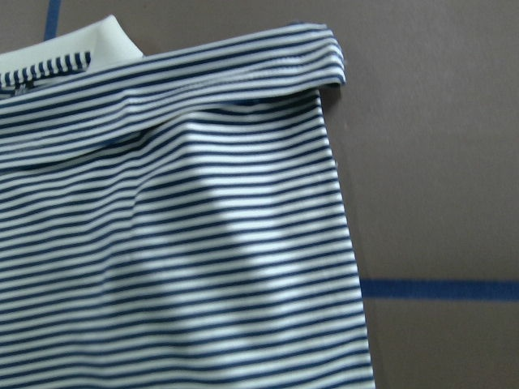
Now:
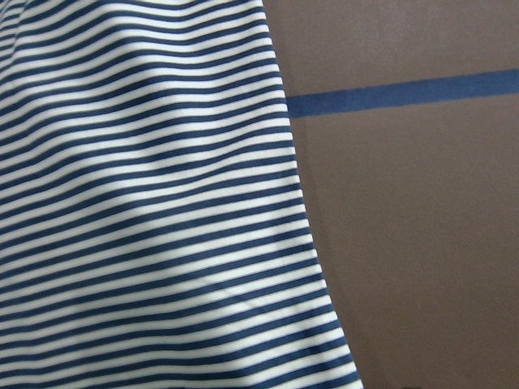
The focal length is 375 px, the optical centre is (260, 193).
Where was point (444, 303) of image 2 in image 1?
out of view
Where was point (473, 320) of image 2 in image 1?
out of view
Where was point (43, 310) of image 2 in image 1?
out of view
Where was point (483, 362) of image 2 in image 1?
out of view
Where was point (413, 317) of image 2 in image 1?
out of view
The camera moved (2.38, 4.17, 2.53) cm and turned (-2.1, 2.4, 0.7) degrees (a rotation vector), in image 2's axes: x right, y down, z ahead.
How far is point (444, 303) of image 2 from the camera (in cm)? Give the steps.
In image 1: out of view, so can't triangulate
Depth by eye ≈ 14.6 cm
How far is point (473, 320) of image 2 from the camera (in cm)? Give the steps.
In image 1: out of view, so can't triangulate
Depth by eye ≈ 14.3 cm
